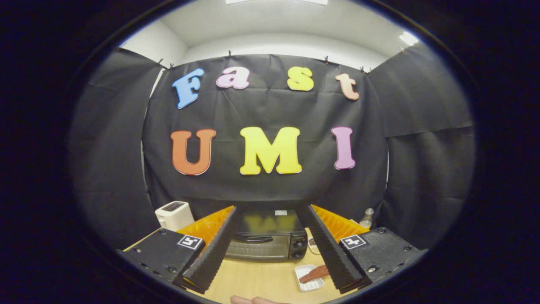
### In this picture, how far from the camera is the surface at (264, 89)? Don't use digits.
Eighty-two centimetres

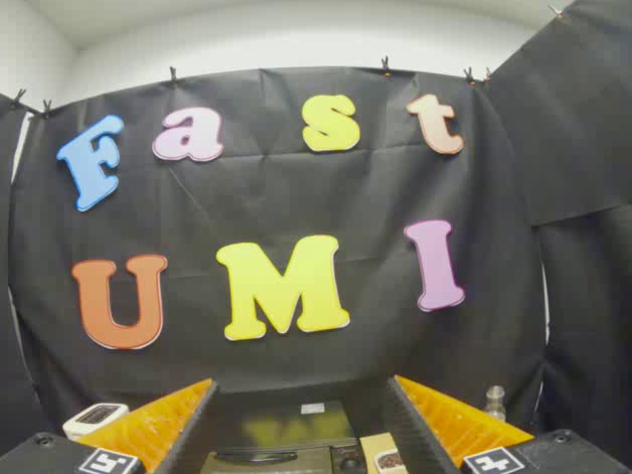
### In this picture, how far from the camera is the surface at (183, 73)? Don't use digits.
One hundred seven centimetres

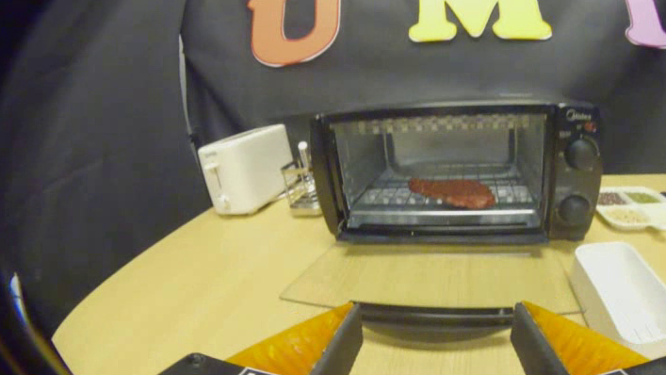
### In this picture, how far from the camera is the surface at (656, 99)? Don't use digits.
Forty-one centimetres

